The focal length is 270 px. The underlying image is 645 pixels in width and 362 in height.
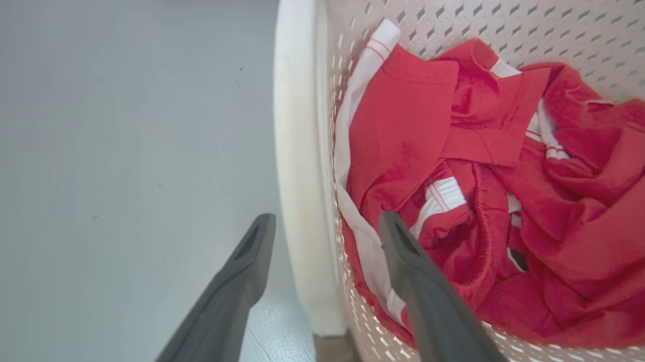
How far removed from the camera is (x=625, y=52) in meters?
0.17

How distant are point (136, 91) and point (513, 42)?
0.26 metres

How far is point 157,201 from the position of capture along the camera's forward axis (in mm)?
183

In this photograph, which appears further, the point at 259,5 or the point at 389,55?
the point at 259,5

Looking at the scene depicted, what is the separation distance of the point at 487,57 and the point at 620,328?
177 millimetres

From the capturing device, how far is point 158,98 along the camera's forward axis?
0.651ft

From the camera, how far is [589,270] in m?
0.14

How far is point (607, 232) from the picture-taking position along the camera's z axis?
13.6 cm

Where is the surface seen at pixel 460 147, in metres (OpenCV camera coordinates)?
(0.083, -0.020, 0.162)

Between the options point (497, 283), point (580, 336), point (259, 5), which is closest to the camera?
point (580, 336)

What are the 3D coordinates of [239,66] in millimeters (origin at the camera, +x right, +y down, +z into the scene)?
(-61, -84, 209)

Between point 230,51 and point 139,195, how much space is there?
0.12m

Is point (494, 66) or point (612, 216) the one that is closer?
point (612, 216)

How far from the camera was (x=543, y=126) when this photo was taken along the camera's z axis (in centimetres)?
19.0

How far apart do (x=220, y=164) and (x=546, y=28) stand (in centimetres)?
23.1

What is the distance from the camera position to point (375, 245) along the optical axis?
6.30 inches

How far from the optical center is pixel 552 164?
169 millimetres

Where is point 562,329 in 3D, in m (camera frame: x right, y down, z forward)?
(0.135, 0.083, 0.138)

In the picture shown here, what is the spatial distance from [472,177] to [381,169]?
0.06m

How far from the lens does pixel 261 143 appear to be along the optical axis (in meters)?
0.20

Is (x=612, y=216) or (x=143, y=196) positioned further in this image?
(x=143, y=196)

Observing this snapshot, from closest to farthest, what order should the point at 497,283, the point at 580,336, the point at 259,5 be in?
1. the point at 580,336
2. the point at 497,283
3. the point at 259,5

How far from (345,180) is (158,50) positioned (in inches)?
6.69
